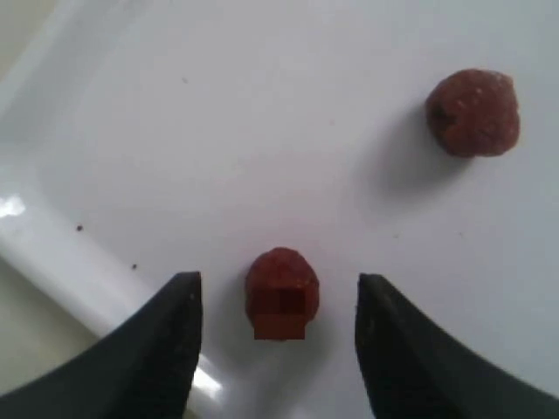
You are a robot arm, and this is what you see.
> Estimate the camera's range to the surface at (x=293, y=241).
I'd say 138 mm.
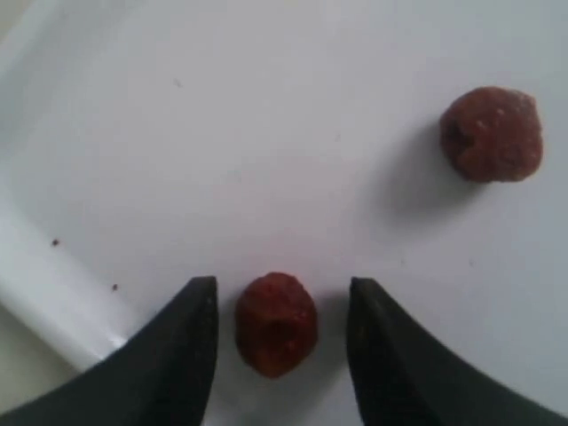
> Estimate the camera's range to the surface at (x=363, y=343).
I'd say 102 mm.
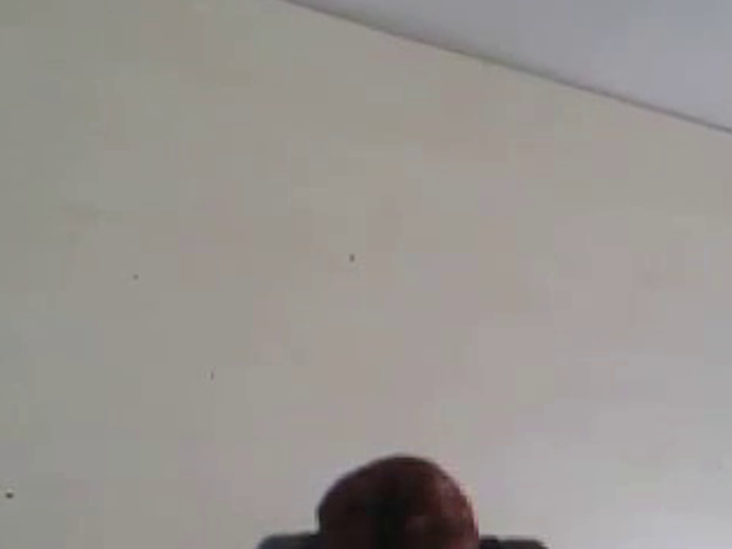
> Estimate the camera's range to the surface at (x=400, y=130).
I'd say 441 mm.
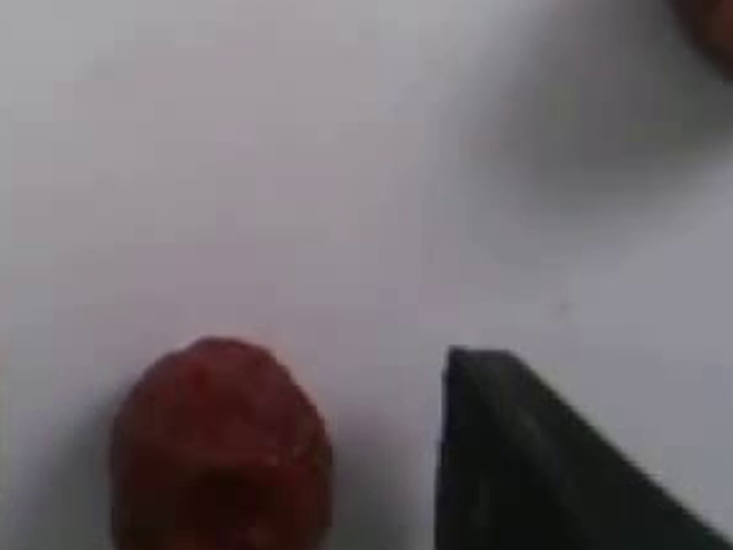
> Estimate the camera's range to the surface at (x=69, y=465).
I'd say 138 mm.
